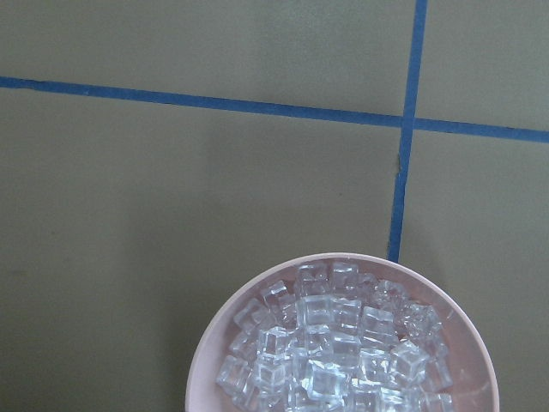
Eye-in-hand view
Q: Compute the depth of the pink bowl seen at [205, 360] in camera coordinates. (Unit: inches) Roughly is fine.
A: Approx. 11 inches
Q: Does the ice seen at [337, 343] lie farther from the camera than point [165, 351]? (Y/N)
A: N
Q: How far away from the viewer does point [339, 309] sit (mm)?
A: Approx. 294 millimeters
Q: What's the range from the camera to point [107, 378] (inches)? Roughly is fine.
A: Approx. 14 inches
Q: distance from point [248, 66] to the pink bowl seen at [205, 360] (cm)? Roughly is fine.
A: Approx. 25 centimeters
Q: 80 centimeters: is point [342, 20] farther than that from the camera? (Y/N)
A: N
